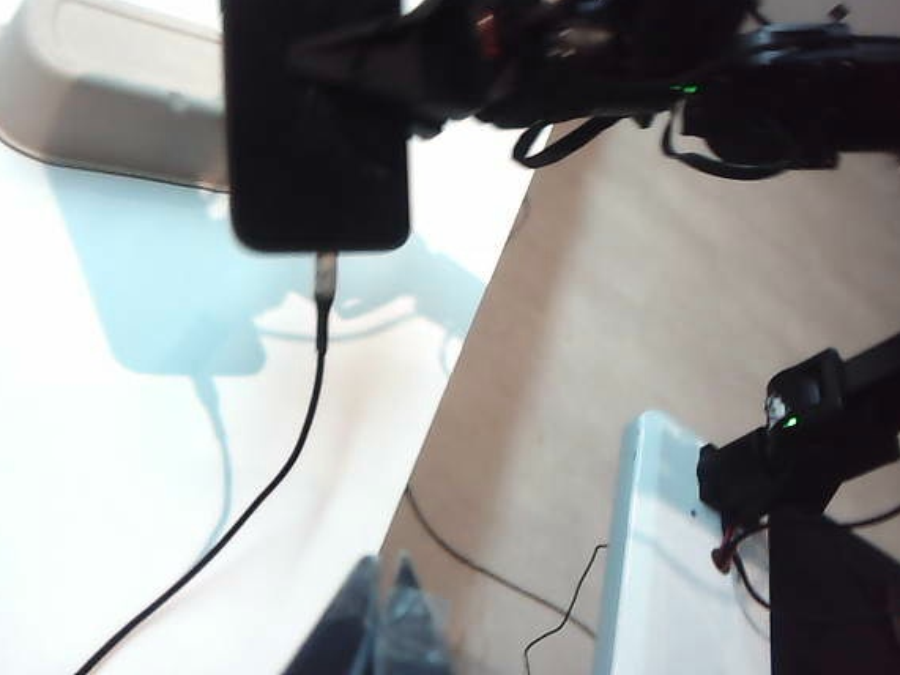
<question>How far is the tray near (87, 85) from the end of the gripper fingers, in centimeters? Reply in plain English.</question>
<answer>The distance separating the tray near (87, 85) from the fingertips is 37.7 cm.</answer>
